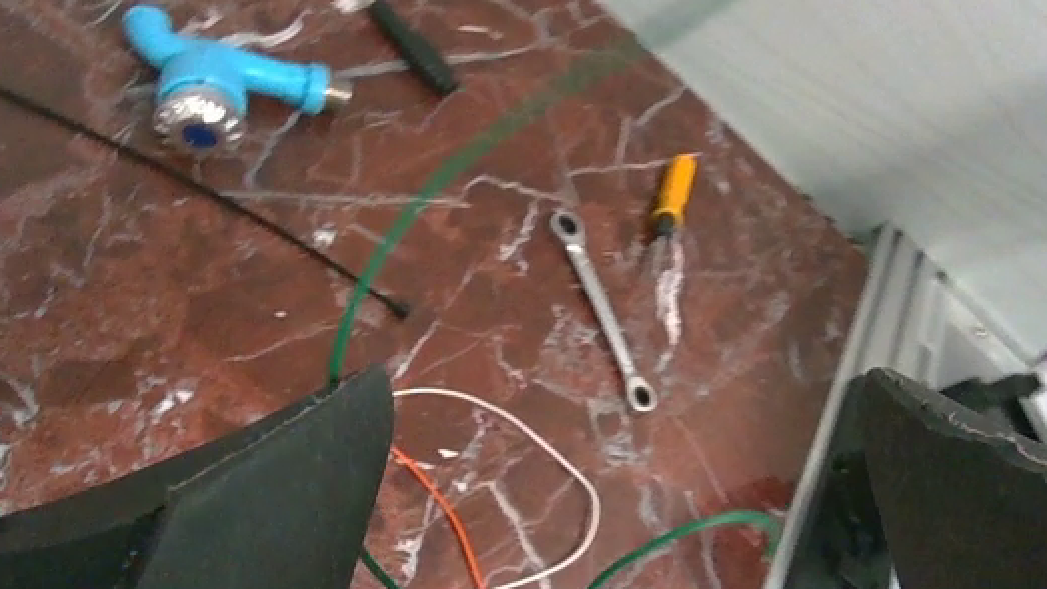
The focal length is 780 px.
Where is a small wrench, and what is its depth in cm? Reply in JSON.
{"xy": [640, 398], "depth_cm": 46.5}
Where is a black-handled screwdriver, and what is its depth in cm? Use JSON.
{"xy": [422, 58], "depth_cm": 48.4}
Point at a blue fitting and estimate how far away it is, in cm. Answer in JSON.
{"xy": [210, 78], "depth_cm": 36.9}
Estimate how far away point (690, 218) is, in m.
0.57
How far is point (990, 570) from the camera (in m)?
0.09
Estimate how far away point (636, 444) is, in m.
0.45
